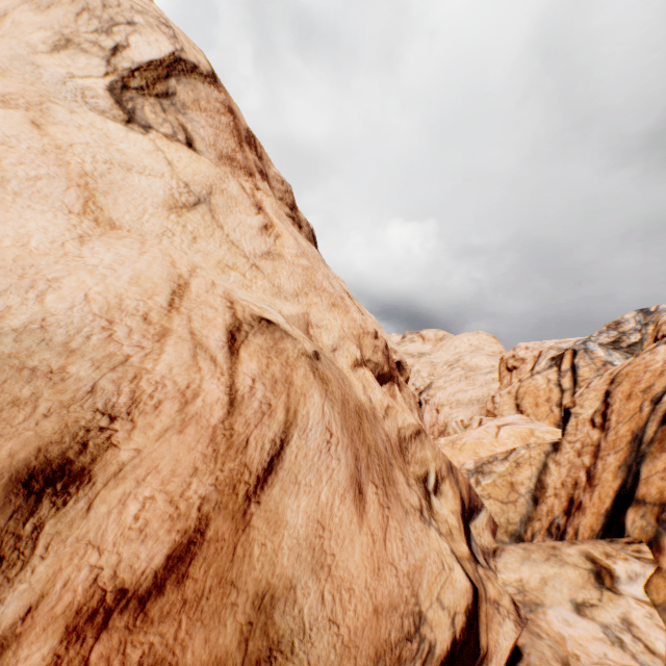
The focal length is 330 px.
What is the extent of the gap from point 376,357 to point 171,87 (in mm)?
6813

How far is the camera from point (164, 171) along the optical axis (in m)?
5.28

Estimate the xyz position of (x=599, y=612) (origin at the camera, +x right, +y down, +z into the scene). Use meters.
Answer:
(5.91, 6.19, 7.38)

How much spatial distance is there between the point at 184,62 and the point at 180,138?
240 cm

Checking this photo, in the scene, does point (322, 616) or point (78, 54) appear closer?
point (322, 616)

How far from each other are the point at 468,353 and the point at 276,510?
41945 mm

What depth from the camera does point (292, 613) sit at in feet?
9.75

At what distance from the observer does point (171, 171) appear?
212 inches

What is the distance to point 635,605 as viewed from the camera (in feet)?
24.1

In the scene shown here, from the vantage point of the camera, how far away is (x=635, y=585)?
7715mm

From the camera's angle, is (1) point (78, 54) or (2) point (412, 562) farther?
(1) point (78, 54)

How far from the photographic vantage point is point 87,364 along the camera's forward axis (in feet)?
8.86

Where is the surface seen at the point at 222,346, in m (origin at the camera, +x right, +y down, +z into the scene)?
(-1.15, 0.14, 3.46)

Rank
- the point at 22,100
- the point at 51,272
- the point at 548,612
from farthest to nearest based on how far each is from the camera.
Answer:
the point at 548,612 → the point at 22,100 → the point at 51,272

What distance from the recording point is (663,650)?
255 inches

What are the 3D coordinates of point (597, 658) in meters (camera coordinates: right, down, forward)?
(5.22, 6.41, 6.56)

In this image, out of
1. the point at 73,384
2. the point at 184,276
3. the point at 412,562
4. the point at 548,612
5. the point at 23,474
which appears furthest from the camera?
the point at 548,612

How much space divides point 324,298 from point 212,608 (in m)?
4.99

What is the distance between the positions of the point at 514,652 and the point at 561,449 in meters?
11.5

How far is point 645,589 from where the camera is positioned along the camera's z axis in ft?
24.7

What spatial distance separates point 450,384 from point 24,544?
1471 inches

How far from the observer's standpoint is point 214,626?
2.46 m

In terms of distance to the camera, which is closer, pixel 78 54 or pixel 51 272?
pixel 51 272
